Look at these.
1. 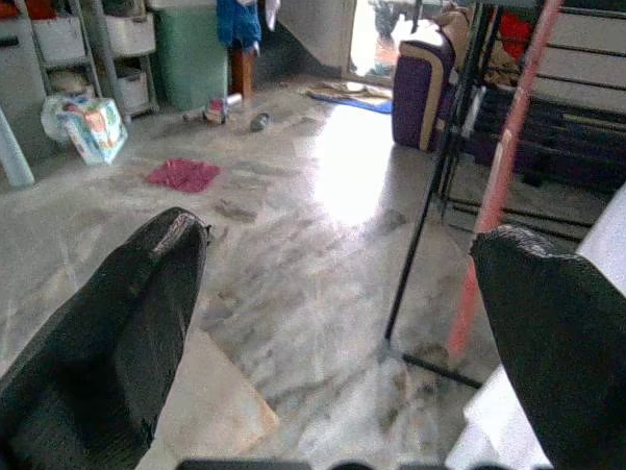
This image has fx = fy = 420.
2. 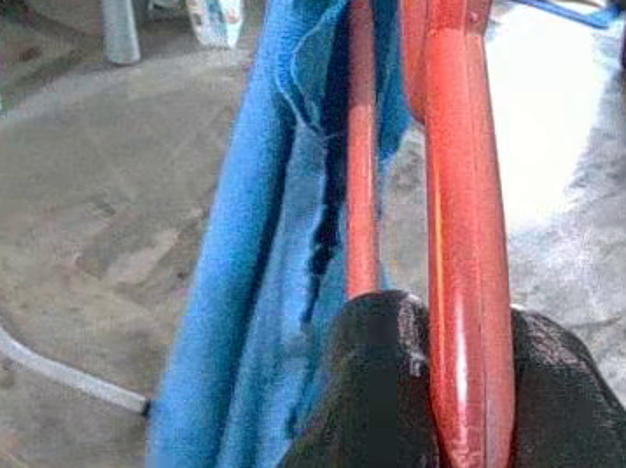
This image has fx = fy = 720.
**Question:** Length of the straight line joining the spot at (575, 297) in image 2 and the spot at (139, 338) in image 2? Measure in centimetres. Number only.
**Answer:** 78.7

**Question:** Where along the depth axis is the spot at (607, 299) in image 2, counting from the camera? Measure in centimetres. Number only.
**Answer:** 131.1

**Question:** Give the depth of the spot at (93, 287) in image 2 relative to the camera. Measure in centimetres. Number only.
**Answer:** 119.1

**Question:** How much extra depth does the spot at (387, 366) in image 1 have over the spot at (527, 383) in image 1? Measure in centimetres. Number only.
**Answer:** 92.5

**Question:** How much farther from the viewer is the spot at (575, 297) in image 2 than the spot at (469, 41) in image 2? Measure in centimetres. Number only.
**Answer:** 122.2

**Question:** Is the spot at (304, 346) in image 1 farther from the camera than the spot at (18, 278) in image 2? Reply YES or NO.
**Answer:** NO.

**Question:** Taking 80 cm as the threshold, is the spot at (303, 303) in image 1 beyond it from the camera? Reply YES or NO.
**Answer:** YES.

